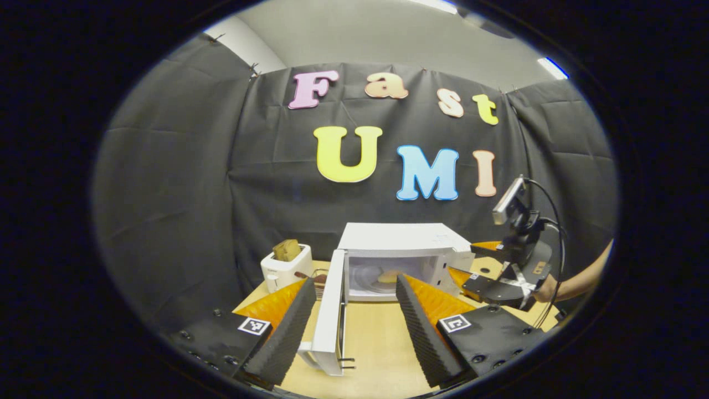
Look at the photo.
[request] How far off is the swung-out microwave door at (x=331, y=316) from whoever took this picture?
[reply] The depth is 0.211 m.
[request] What depth does the camera see point (x=466, y=109) at?
[reply] That's 0.809 m.
[request] Quick one: depth of point (x=317, y=265)?
[reply] About 0.788 m from the camera.
[request] Tell me the distance from the viewpoint to point (x=489, y=175).
[reply] Around 0.831 m.
[request] point (x=352, y=141) further than 0.6 m from cam
Return a boolean.
[reply] true
[request] Guess how far point (x=304, y=118) is from the lens.
[reply] Estimated at 0.812 m.
[request] Point (x=240, y=148) — depth?
[reply] It's 0.781 m away.
